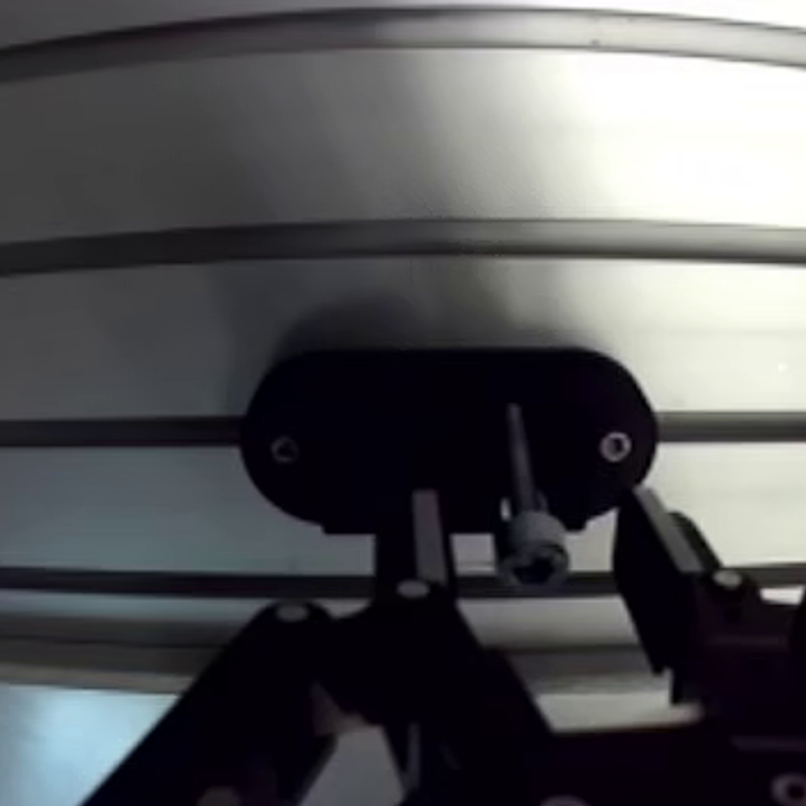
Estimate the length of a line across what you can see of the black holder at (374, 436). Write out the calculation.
Physical size ≈ 10.4 cm
Edge pixels: (239, 440), (658, 440)
Size in pixels = 658 - 239 = 419 px
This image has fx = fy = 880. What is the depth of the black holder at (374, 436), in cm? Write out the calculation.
Distance = focal length * physical size / size in pixels = 880 * 10.4 / 419 = 21.8 cm
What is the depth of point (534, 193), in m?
0.195
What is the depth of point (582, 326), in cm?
21.0
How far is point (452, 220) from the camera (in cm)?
20.5
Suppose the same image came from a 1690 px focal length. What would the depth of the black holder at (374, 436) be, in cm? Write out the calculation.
Distance = focal length * physical size / size in pixels = 1690 * 10.4 / 419 = 41.9 cm
